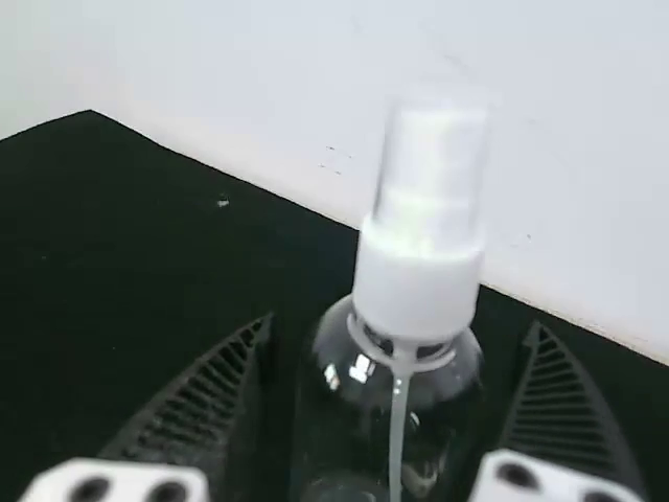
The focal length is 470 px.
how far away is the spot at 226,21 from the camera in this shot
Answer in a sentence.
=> Looking through the camera, the spot at 226,21 is about 294 mm away.
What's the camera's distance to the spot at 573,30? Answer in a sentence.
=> Along the camera's viewing axis, the spot at 573,30 is 206 mm out.
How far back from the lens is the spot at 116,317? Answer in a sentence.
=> The spot at 116,317 appears at a camera distance of 221 mm.
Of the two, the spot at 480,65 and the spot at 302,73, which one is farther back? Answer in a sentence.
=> Seen from the camera, of the spot at 480,65 and the spot at 302,73 the further one is the spot at 302,73.
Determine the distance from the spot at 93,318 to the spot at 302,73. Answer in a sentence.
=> Taking depth into account, the spot at 93,318 and the spot at 302,73 are 177 mm apart.
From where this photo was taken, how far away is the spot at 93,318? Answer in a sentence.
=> From where the picture was taken, the spot at 93,318 is about 220 mm away.
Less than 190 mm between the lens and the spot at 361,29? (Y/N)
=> N.
